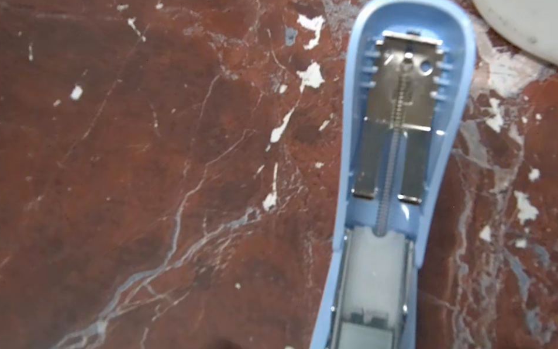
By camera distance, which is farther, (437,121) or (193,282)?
(193,282)

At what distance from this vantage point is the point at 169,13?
16.5 centimetres

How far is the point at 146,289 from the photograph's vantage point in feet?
0.392

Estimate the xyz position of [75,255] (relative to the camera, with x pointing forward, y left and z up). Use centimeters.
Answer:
(12.7, 5.7, -2.2)

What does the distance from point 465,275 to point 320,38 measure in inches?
3.72

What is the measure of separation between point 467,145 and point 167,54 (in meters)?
0.113

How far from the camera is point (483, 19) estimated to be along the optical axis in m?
0.142

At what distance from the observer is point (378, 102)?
0.289ft

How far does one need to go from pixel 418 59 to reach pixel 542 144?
6.8 cm

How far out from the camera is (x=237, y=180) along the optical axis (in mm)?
130

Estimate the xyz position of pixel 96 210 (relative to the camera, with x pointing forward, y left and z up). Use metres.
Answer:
(0.132, 0.054, -0.010)

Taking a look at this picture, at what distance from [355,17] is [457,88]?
83mm

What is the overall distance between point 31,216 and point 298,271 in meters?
0.083

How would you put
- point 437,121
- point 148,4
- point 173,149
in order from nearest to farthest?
point 437,121 < point 173,149 < point 148,4

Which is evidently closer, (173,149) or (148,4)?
(173,149)

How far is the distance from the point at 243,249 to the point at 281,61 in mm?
67

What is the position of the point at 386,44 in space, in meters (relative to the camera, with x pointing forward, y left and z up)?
(0.083, -0.024, 0.027)

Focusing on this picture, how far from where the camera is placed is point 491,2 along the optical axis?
126 millimetres

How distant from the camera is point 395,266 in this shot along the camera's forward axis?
0.094m

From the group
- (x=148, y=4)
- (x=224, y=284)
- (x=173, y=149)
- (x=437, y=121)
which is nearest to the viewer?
(x=437, y=121)

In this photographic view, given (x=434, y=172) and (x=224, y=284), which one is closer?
(x=434, y=172)

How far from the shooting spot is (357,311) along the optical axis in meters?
0.093

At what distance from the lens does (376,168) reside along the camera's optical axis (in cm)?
9.3
